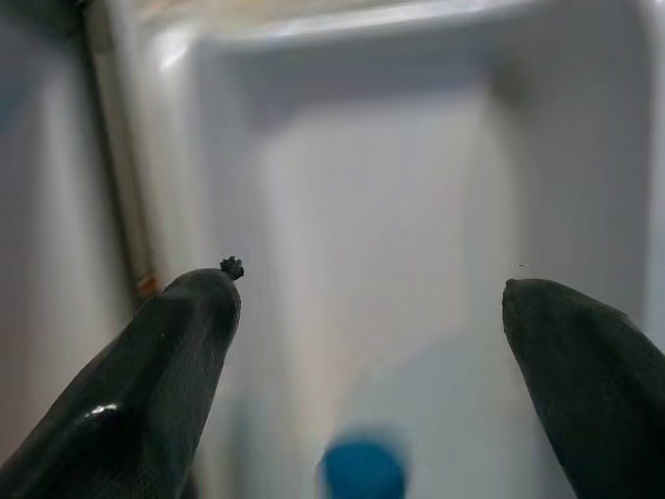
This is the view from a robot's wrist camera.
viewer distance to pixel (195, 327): 7.3cm
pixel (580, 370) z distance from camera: 7.2cm
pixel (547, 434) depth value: 7.8cm
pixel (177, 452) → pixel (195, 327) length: 2.0cm
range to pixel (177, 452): 6.7cm
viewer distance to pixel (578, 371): 7.3cm
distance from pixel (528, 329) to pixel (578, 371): 1.6cm
